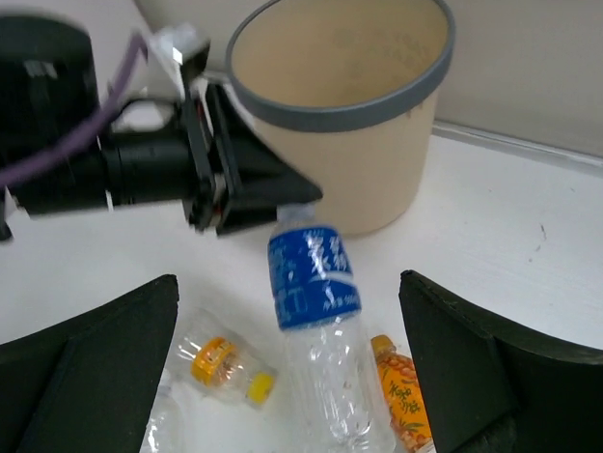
Question: Give the range difference of the surface at (528, 275) relative to the orange-labelled bottle located at (401, 393).
Answer: ~3.9 inches.

Question: Which one is farther, camera-wise: the beige bin located at (348, 123) or the blue label located at (315, 287)?
Answer: The beige bin.

Question: Is the yellow cap located at (260, 387) further away from the camera than the surface at (270, 264)? Reply YES or NO.
Answer: YES.

Question: Say the depth of the surface at (245, 96).
Answer: ~14.8 inches.

Question: Who's farther from the camera here, the surface at (467, 320) or the surface at (26, 362)?
Answer: The surface at (467, 320).

